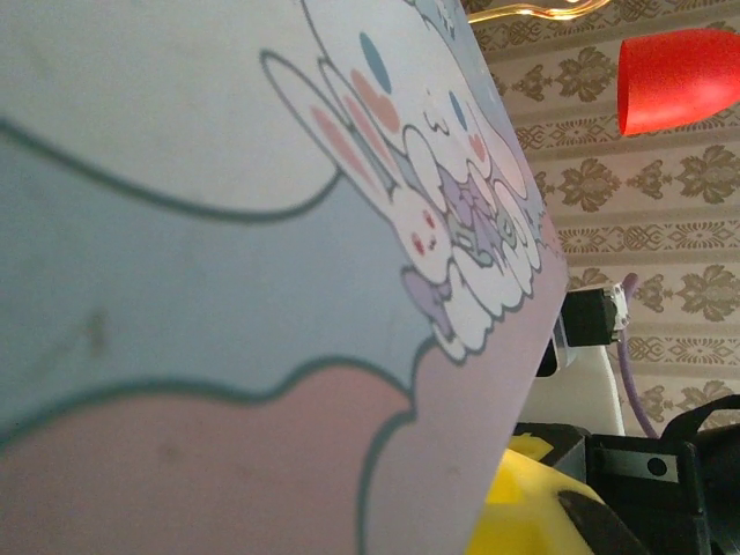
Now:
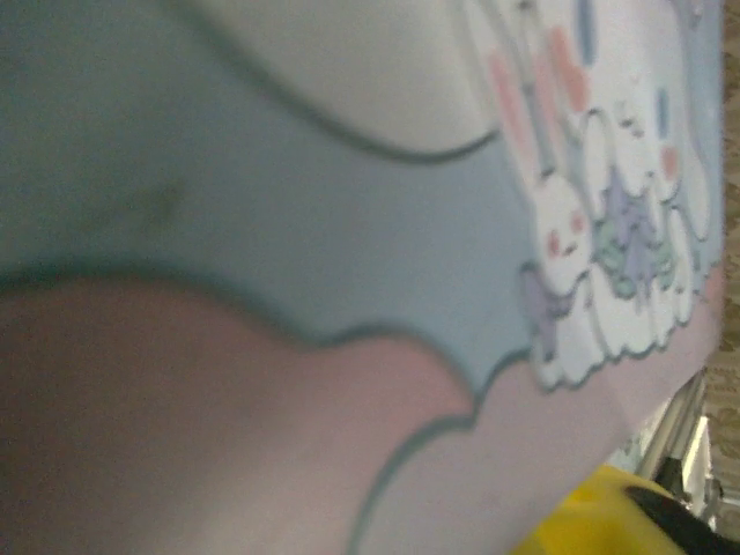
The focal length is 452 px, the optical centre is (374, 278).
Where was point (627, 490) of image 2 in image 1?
on the gripper
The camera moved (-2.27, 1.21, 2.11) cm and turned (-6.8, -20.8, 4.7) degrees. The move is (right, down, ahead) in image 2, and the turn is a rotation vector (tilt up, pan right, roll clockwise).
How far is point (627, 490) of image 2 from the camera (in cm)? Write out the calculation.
Match in image 1: it moves with the camera, so can't triangulate
Depth by eye ≈ 6.3 cm
